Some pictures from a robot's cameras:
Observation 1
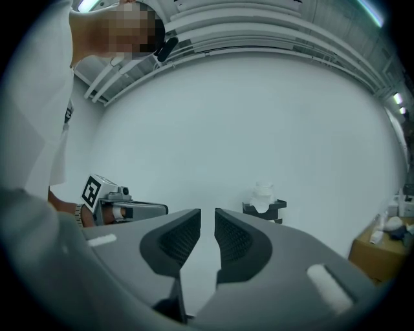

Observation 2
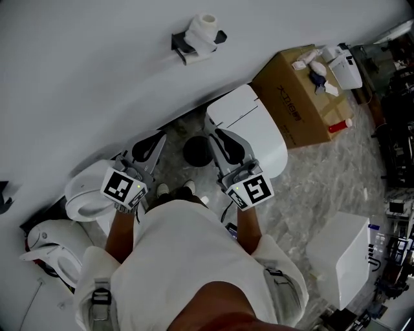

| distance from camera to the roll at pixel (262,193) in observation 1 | 32.6 centimeters |
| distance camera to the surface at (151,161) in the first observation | 61.0 centimeters |
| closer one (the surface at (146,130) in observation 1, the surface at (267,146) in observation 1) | The surface at (267,146) in observation 1 |
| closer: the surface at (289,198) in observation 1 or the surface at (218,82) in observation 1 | The surface at (289,198) in observation 1 |
